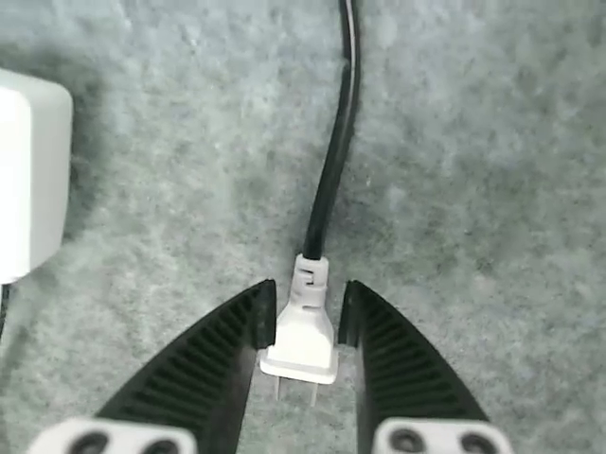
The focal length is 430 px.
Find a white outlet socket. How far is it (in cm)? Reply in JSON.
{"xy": [29, 179], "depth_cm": 10.9}
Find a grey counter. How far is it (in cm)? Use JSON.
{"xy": [473, 141], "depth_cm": 12.3}
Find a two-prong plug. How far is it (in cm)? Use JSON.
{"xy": [300, 331], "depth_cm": 12.4}
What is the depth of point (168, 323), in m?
0.143
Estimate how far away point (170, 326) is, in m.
0.144
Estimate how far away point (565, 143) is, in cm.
12.4
